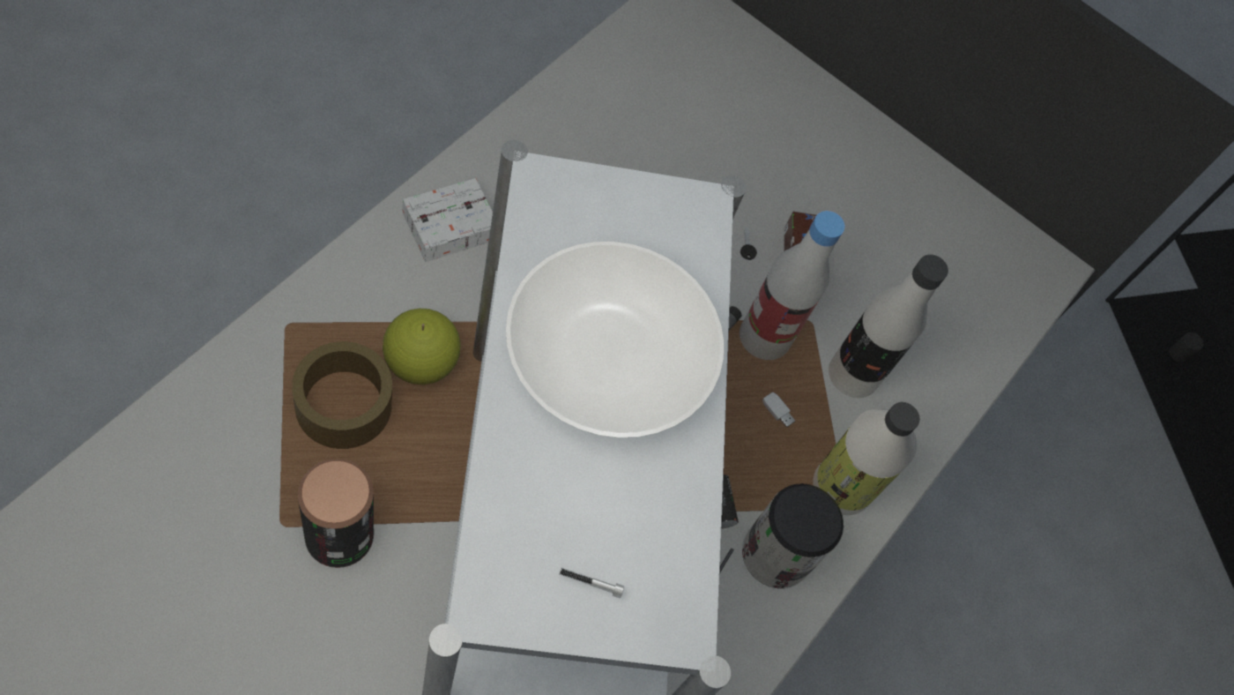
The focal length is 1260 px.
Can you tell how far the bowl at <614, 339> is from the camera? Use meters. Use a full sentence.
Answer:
Looking through the camera, the bowl at <614, 339> is about 0.96 m away.
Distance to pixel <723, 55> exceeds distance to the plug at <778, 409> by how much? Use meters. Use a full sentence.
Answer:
Along the depth axis, pixel <723, 55> lies beyond the plug at <778, 409> by 0.23 m.
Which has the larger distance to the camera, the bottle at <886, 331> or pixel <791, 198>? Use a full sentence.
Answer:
Measured from the camera, the farther of the bottle at <886, 331> and pixel <791, 198> is pixel <791, 198>.
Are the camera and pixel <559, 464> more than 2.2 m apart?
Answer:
No
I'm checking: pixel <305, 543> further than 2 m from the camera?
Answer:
No
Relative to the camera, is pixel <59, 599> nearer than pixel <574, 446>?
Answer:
No
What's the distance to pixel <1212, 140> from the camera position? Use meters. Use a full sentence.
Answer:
Seen from the camera, pixel <1212, 140> lies at a depth of 1.31 m.
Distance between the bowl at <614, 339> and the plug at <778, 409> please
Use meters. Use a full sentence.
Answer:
The estimated distance from the plug at <778, 409> to the bowl at <614, 339> is 0.45 m.
